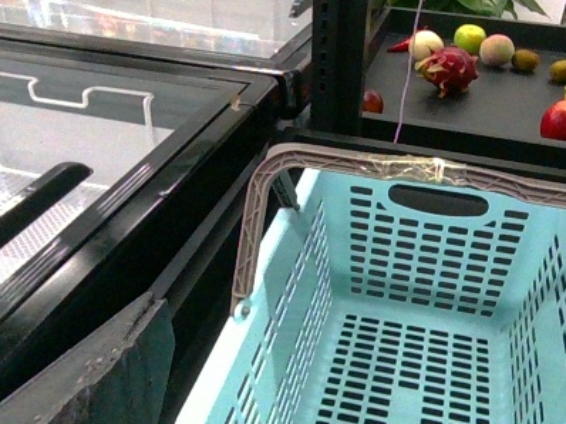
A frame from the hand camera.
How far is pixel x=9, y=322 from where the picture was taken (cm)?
48.1 cm

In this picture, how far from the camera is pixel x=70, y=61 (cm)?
97.6 cm

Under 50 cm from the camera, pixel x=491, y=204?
no

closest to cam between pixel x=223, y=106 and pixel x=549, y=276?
pixel x=549, y=276

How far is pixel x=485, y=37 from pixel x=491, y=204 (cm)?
100.1 cm

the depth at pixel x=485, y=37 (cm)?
143.6 cm

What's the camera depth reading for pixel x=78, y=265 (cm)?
54.0 cm

